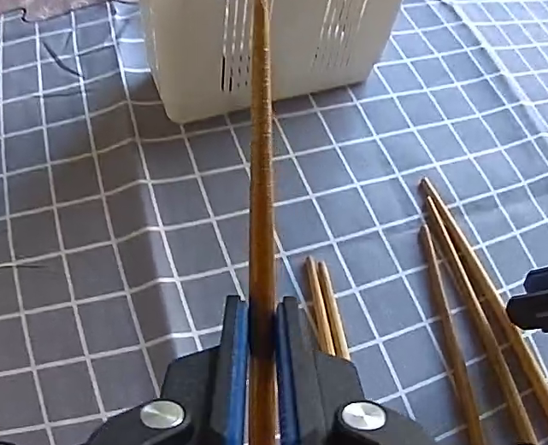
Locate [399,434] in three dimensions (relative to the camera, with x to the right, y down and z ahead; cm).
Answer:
(2.0, 3.3, 7.6)

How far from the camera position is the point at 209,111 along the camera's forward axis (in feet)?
0.925

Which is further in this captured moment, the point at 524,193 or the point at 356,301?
the point at 524,193

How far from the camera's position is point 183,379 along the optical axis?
0.093m

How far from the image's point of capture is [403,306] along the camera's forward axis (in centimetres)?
24.7

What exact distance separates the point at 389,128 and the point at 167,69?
13.3 centimetres

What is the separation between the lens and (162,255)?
0.246 m

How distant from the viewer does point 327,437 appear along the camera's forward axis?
0.079 meters

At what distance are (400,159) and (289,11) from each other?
0.347ft

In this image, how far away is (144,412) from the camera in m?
0.080

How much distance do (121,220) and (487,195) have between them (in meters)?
0.201

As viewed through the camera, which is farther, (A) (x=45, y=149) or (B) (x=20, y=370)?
(A) (x=45, y=149)

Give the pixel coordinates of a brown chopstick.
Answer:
(259, 137)

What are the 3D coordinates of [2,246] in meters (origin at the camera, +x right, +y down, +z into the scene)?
(-0.134, 0.014, 0.237)

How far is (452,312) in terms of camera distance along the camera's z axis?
0.248 meters

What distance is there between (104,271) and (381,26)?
0.193m

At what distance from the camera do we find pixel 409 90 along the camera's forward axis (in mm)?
318

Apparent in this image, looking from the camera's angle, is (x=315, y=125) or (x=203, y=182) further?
(x=315, y=125)
